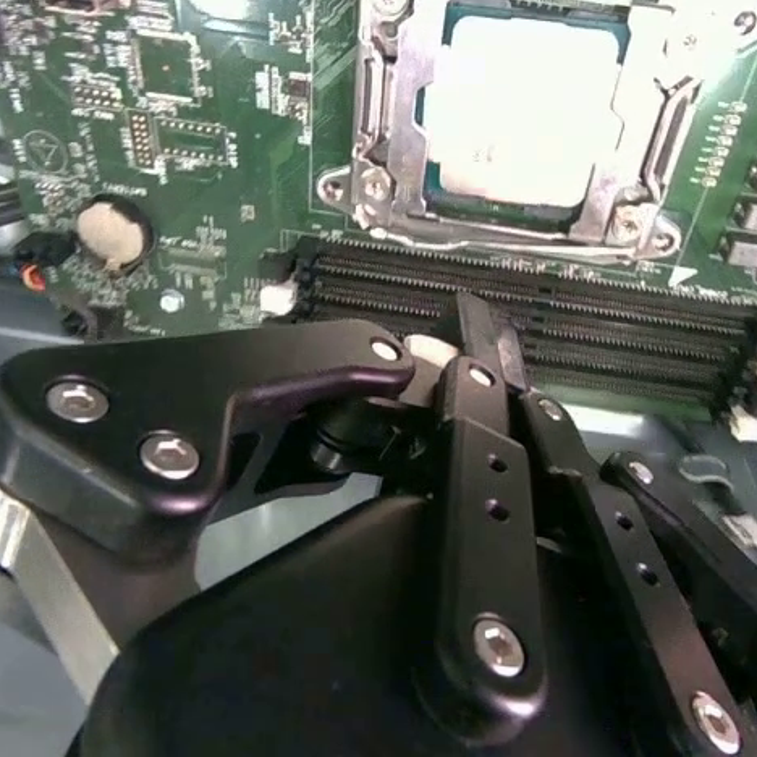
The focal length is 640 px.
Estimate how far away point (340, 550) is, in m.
0.074
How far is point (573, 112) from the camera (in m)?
0.157
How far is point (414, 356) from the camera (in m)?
0.123
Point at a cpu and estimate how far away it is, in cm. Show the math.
Location: (523, 110)
Opposite edges: (426, 99), (618, 123)
Size in pixels = √((618 - 426)² + (123 - 99)²) = 193 px
Real size ≈ 4.8 cm
Distance from the camera = focal length × real size / size in pixels = 640 × 4.8 / 193 = 15.9 cm
